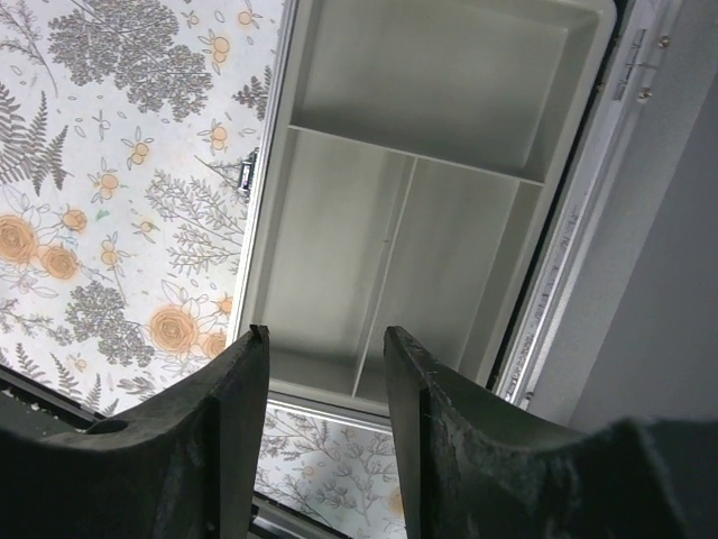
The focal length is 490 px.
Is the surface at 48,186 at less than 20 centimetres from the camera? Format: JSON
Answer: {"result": false}
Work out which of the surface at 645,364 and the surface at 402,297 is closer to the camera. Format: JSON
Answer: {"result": "surface at 645,364"}
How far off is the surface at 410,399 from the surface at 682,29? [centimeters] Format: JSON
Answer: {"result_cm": 22.0}
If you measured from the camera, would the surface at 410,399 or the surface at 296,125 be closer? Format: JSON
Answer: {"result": "surface at 410,399"}
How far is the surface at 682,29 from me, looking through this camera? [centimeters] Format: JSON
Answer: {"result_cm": 22.0}
